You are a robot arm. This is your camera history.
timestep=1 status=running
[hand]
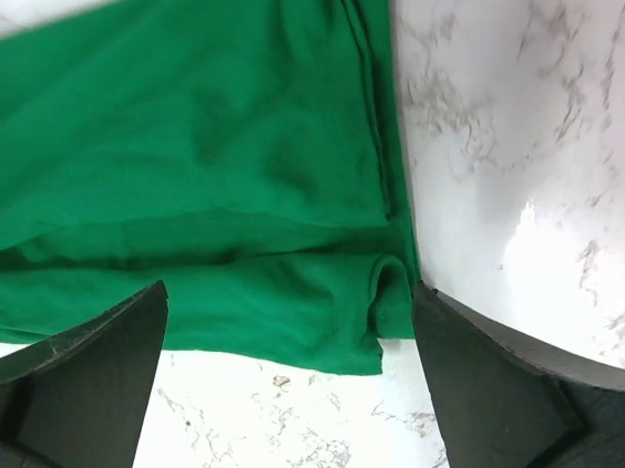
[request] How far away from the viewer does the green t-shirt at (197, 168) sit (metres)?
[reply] around 0.199 meters
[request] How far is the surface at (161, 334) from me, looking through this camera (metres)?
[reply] around 0.140 meters
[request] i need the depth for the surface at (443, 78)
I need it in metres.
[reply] around 0.167 meters
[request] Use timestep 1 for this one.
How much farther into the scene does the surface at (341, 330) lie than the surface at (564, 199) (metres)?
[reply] around 0.026 meters
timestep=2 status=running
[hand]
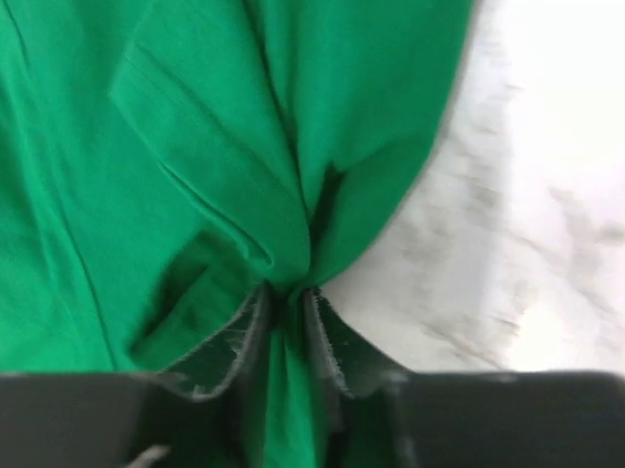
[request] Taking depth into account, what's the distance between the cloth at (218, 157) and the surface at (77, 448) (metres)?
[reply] around 0.113 meters
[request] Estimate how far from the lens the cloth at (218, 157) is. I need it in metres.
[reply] around 0.135 meters
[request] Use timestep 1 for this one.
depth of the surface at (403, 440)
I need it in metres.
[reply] around 0.242 meters
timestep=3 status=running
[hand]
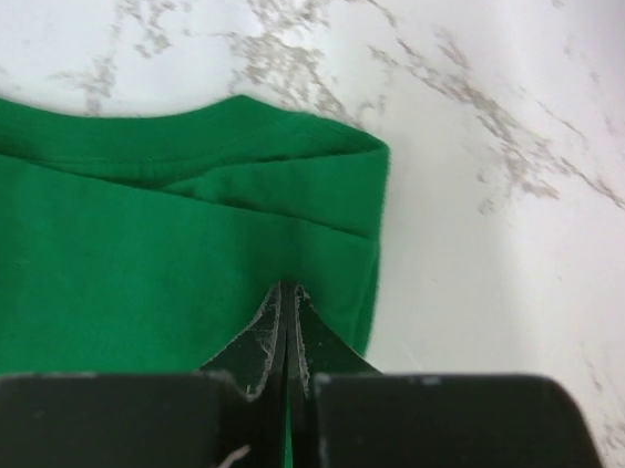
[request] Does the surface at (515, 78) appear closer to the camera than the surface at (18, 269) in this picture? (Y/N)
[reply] N
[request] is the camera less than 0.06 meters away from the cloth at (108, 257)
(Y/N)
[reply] N
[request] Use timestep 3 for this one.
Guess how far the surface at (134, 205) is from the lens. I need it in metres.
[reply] around 0.152 meters
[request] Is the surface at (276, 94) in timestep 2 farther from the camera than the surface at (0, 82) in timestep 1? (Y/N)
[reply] N
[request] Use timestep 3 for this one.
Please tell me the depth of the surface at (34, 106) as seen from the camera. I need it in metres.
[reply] around 0.154 meters
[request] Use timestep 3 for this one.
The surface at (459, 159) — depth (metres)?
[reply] around 0.172 meters
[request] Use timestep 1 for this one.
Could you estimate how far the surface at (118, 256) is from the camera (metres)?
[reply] around 0.253 meters
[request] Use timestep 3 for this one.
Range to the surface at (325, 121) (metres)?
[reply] around 0.164 meters
